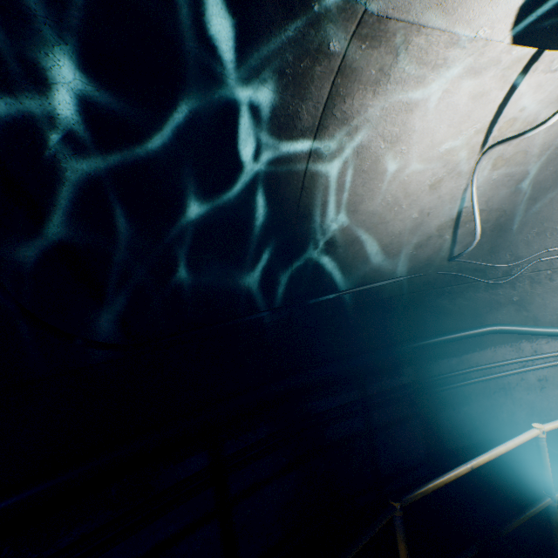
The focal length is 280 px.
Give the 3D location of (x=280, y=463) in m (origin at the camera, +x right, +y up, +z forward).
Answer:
(0.01, -1.82, 2.75)

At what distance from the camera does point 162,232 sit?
1.86 m

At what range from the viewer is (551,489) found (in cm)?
205

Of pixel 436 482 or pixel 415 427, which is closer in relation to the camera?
pixel 436 482

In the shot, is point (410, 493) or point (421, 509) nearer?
point (410, 493)

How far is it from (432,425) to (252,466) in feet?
7.64

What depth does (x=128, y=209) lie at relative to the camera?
1.67 metres

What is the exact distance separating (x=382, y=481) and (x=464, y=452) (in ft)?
3.95

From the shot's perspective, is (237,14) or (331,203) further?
(331,203)

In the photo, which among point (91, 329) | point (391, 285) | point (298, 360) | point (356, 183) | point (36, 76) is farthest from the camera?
point (391, 285)

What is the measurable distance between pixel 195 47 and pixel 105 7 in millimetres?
347

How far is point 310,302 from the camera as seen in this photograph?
8.80ft

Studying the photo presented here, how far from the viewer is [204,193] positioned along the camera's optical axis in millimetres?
1866

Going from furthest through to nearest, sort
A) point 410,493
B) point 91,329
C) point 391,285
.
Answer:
point 391,285
point 91,329
point 410,493

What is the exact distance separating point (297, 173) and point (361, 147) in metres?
0.54

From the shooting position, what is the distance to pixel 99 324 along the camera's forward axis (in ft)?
6.11

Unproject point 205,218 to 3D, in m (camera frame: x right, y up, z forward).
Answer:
(-0.52, 0.43, 1.98)

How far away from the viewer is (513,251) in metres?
3.52

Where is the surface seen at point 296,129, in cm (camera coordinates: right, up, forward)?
(11, 99, 185)

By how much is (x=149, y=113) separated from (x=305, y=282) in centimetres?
190

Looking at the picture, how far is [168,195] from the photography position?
68.9 inches

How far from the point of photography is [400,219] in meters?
2.89

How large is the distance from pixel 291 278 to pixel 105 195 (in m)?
1.68
